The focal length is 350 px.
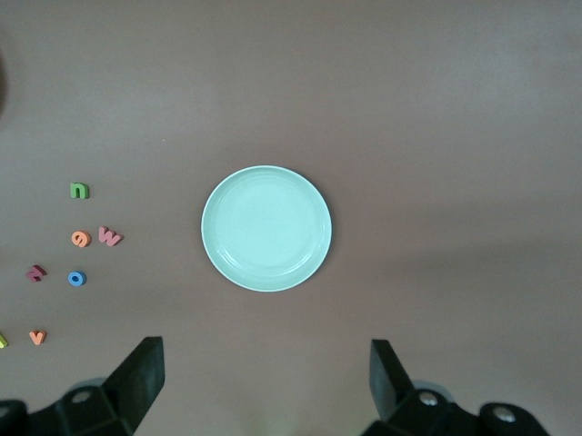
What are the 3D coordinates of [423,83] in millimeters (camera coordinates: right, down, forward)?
(189, -199, 509)

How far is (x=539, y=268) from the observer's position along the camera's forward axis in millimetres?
559

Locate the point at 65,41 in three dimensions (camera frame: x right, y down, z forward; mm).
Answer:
(-337, -264, 515)

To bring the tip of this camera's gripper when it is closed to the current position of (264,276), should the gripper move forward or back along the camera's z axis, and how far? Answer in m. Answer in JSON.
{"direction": "forward", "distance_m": 0.405}

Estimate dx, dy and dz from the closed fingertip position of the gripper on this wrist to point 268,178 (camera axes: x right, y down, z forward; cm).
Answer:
(-2.6, -12.2, 37.2)

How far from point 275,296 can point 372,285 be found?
161 mm

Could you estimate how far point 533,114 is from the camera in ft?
1.682

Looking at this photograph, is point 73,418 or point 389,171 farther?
point 389,171

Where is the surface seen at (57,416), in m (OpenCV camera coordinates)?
(-0.067, 0.056, 0.099)

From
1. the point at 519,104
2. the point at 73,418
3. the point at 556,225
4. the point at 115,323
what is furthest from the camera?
the point at 115,323

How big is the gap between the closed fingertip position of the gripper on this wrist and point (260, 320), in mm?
448

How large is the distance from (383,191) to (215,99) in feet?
0.952

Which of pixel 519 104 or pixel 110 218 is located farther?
pixel 110 218

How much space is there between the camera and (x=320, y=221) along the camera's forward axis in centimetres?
54.3

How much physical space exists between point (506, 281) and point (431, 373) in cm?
20.3

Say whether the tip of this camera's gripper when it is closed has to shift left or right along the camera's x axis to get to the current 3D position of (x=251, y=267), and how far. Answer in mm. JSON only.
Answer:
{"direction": "left", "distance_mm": 57}

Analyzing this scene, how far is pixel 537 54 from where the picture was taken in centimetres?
49.6

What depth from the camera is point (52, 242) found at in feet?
1.905

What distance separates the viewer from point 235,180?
530 mm

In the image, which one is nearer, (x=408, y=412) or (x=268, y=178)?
(x=408, y=412)

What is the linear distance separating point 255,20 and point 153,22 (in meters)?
0.148

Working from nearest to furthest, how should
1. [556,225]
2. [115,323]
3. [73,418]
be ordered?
[73,418]
[556,225]
[115,323]

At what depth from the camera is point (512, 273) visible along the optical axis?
22.17 inches

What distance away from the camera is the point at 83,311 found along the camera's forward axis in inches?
23.81

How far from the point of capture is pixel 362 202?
0.548 m

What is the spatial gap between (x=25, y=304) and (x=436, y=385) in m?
0.731

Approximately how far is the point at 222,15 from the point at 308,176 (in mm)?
262
